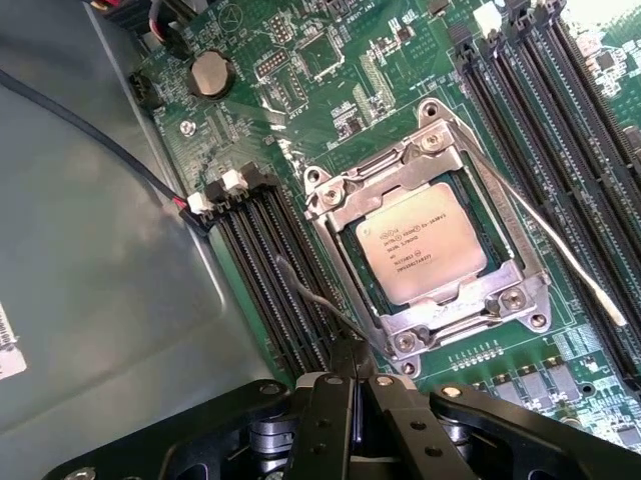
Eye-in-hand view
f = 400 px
Give me the width of the cpu at (x=421, y=256), please. Report lengths in inches.
=> About 1.7in
Can you estimate how far the socket at (x=336, y=214) is from the cpu at (x=421, y=256), in inches?
=> About 1.6in
